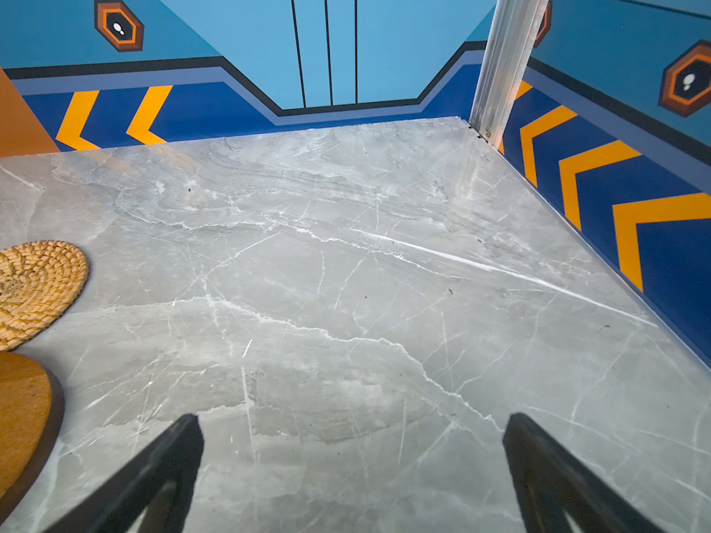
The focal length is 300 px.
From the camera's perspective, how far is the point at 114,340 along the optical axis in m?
0.199

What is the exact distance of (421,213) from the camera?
28.4 cm

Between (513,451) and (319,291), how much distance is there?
6.19 inches

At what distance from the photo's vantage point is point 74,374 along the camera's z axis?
0.606 ft

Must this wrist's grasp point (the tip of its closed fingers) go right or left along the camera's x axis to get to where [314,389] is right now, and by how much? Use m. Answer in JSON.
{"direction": "left", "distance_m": 0.024}

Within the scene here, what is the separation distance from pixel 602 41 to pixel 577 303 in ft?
0.816

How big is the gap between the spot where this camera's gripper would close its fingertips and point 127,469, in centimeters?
5.8

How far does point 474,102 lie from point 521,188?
0.682ft

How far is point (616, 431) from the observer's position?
0.164m

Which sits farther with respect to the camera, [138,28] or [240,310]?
[138,28]

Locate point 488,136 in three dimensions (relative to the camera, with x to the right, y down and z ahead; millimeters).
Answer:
(205, -188, 453)

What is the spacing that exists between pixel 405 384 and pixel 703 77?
0.303m

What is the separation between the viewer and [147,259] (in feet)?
0.813

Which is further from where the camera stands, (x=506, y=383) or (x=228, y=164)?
(x=228, y=164)

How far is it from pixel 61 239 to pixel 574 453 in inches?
15.94

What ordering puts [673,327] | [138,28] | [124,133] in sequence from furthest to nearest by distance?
[124,133], [138,28], [673,327]

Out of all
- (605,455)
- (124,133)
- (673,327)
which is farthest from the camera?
(124,133)

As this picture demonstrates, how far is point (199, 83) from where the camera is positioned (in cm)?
36.8

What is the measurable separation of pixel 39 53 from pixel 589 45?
581mm

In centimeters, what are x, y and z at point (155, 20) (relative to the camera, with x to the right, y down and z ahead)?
(-21.7, -25.1, 32.1)

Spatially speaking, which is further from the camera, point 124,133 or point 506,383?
point 124,133

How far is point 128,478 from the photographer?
0.070 metres

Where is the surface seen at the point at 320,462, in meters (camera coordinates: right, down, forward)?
(-0.018, 0.094, 0.156)

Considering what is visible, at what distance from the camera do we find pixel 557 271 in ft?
0.780

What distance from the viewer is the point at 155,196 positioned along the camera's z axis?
30.4 cm

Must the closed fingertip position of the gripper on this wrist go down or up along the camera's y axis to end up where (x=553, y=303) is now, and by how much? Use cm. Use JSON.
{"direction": "up", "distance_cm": 2.3}

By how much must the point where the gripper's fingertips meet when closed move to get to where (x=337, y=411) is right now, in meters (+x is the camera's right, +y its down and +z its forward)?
(-0.009, 0.028, 0.075)
